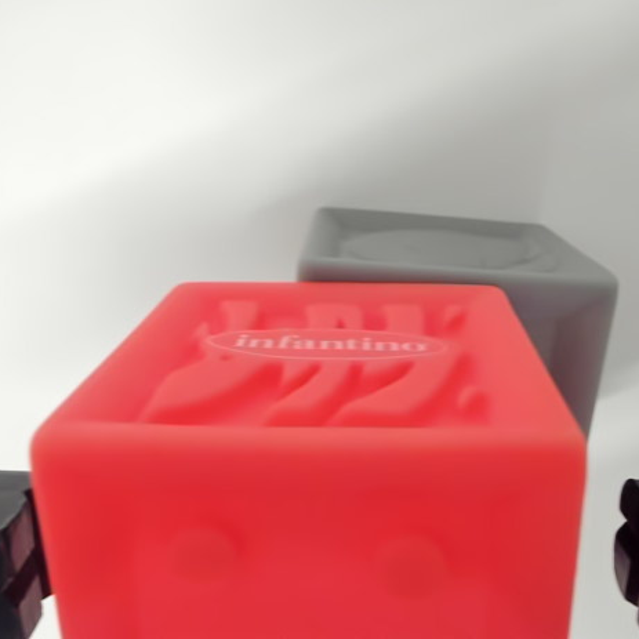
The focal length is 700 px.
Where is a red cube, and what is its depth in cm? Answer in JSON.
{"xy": [298, 460], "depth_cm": 6.5}
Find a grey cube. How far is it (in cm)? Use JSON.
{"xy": [562, 293], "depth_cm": 11.4}
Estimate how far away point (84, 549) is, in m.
0.069
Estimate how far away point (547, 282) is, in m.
0.114
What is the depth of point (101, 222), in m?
0.165
